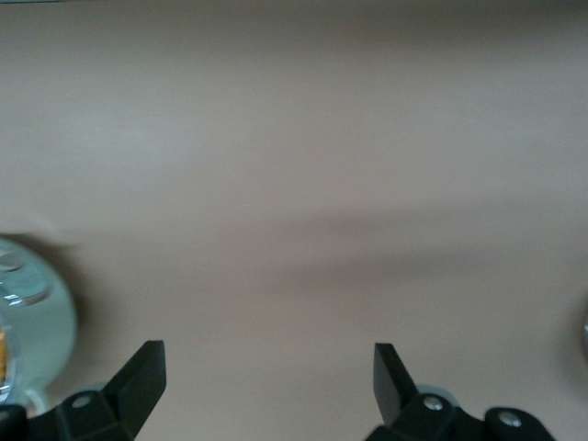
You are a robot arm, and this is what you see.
Query: How far into the scene is the surface at [574, 30], counting from the camera?
Result: 0.514 m from the camera.
Query: the depth at the surface at [434, 363]?
Result: 0.576 m, roughly.
Query: distance from camera to the surface at [411, 418]?
Result: I'd say 0.099 m.
